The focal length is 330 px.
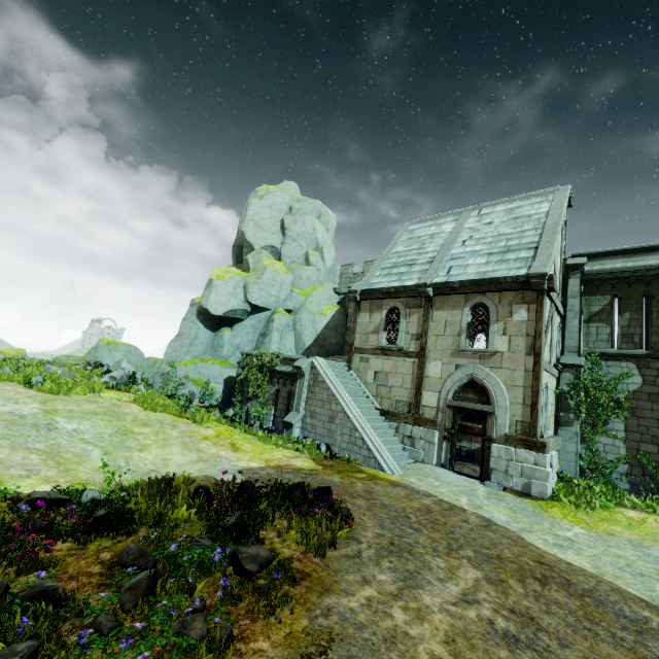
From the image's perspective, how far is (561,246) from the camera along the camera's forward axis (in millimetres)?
15047

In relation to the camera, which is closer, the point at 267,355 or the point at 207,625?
the point at 207,625

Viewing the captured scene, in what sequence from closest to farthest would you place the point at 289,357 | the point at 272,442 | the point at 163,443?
the point at 163,443, the point at 272,442, the point at 289,357

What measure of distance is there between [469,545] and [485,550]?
12.1 inches

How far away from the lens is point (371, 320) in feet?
54.4

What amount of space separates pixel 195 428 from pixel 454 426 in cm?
975

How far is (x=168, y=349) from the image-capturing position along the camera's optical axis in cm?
2127

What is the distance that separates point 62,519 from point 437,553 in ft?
21.0

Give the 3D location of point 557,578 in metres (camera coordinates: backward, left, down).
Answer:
(-6.00, -4.15, 4.53)

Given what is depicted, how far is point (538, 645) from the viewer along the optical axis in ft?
14.4

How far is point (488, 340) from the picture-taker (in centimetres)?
1267

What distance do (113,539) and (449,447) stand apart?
1115cm

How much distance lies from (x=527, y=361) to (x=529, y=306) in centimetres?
204

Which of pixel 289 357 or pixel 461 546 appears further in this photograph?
pixel 289 357

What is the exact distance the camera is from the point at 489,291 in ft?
42.5

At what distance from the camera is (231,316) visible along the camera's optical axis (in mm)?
21281

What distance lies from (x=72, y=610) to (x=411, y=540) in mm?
5536

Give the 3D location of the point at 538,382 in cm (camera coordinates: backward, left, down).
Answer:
(-1129, -714, 182)

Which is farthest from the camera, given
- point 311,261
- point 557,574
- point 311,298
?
point 311,261

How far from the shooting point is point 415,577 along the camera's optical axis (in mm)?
5363

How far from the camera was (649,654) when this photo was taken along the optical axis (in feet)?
15.0

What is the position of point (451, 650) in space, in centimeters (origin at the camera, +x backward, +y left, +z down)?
(-395, -146, 385)

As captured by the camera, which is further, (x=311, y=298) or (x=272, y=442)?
(x=311, y=298)
